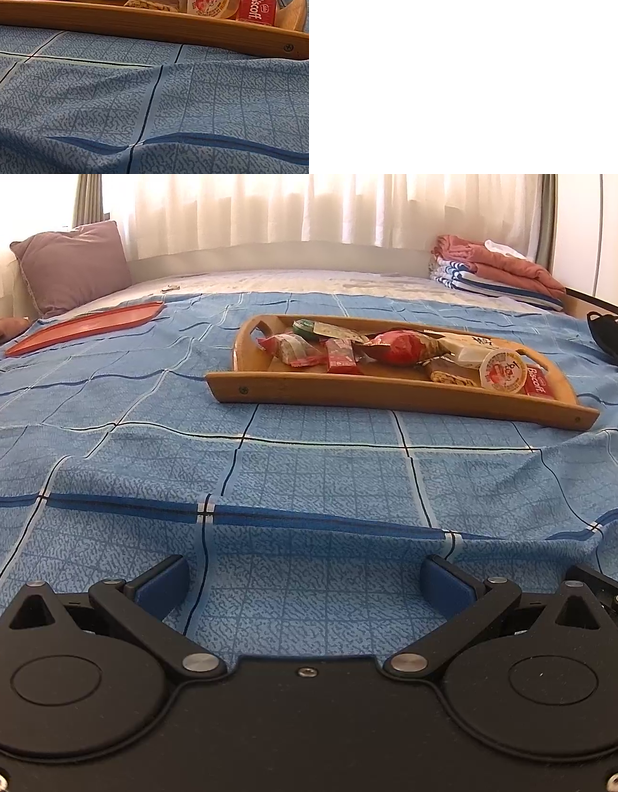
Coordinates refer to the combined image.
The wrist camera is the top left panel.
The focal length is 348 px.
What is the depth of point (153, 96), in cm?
20.6
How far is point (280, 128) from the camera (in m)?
0.194
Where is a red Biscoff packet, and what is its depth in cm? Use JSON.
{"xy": [257, 7], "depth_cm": 32.2}
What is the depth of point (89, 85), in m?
0.209
